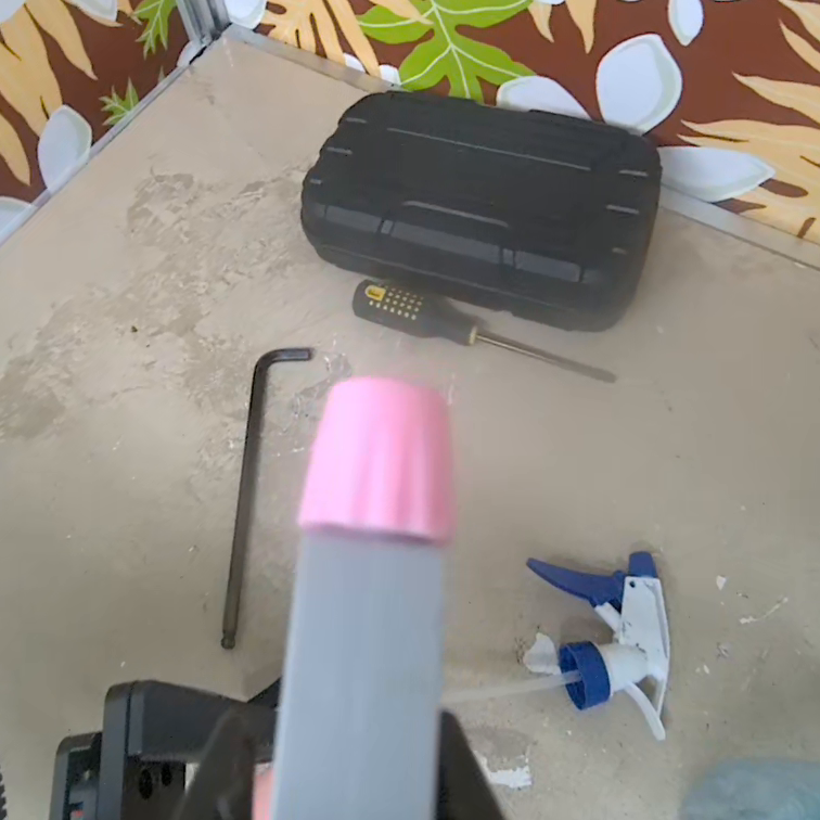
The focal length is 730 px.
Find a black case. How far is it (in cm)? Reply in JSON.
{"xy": [483, 204], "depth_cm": 51.1}
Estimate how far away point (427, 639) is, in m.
0.072
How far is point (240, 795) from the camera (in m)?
0.080
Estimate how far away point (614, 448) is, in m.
0.477
